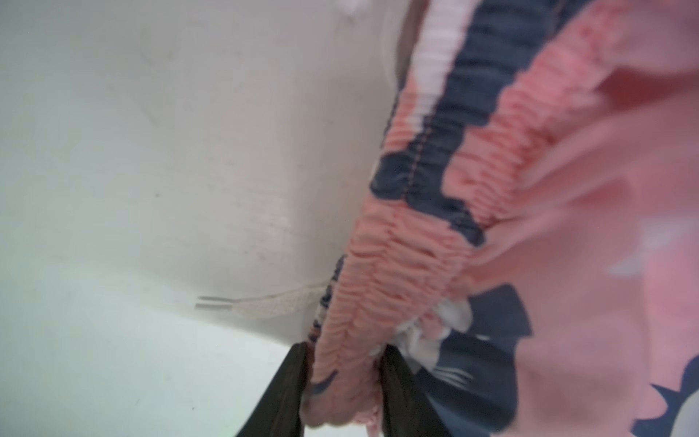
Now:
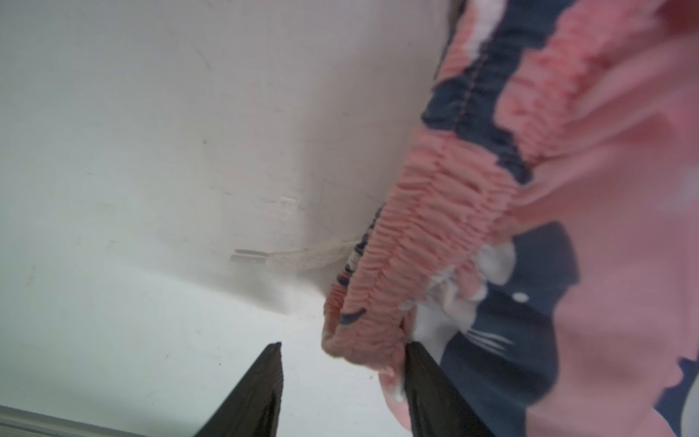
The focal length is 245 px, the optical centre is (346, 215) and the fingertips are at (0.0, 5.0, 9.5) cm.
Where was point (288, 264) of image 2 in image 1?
[256, 311]
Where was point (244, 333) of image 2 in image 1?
[220, 378]
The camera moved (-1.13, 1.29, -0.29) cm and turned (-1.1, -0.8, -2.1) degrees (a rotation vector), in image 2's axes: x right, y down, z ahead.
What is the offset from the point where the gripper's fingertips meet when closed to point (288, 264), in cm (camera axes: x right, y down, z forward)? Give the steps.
In image 1: (256, 311)
Lens distortion: small
With the camera's turn undone = (256, 311) rotated by (1.1, 0.8, 2.1) degrees = (257, 302)
Shift in y = 302 - 264 = 38 px
Pixels from centre = 302 - 215 = 87 px
Depth = (focal length × move down - pixels from centre × move ahead) / shift = (245 × 1.29 - 87 × (-0.29)) / 38 = (316.05 - (-25.23)) / 38 = 341.28 / 38 = 9.0 cm
Right of the camera = (x - centre x) × depth / focal length = (288 - 346) × 9.0 / 245 = -2.1 cm
Down from the camera = (y - centre y) × depth / focal length = (264 - 215) × 9.0 / 245 = 1.8 cm
Offset = (right, down, depth) - fingertips = (-2.1, 1.8, 9.0) - (0.0, 5.0, 9.5) = (-2.1, -3.2, -0.5) cm
Would the fingertips close on that exact spot? no
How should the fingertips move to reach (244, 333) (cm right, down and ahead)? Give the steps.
In image 1: (220, 378)
Lens distortion: small
With the camera's turn undone = (220, 378) rotated by (1.1, 0.8, 2.1) degrees = (220, 366)
Shift in y = 366 - 333 = 33 px
Pixels from centre = 366 - 215 = 151 px
Depth = (focal length × move down - pixels from centre × move ahead) / shift = (245 × 1.29 - 151 × (-0.29)) / 33 = (316.05 - (-43.79)) / 33 = 359.84 / 33 = 10.9 cm
Right of the camera ≈ -4.6 cm
Down from the camera ≈ 4.9 cm
Offset = (right, down, depth) - fingertips = (-4.6, 4.9, 10.9) - (0.0, 5.0, 9.5) = (-4.6, -0.1, 1.4) cm
Would the fingertips close on that exact spot? maybe
